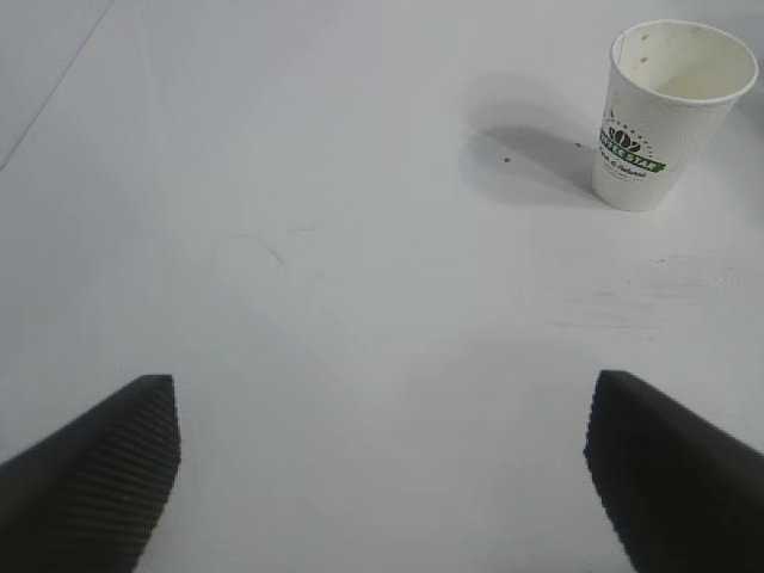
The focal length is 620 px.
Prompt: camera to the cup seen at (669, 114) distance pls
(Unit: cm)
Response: 37.6 centimeters.

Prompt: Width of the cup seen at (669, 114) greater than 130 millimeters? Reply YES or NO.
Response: NO.

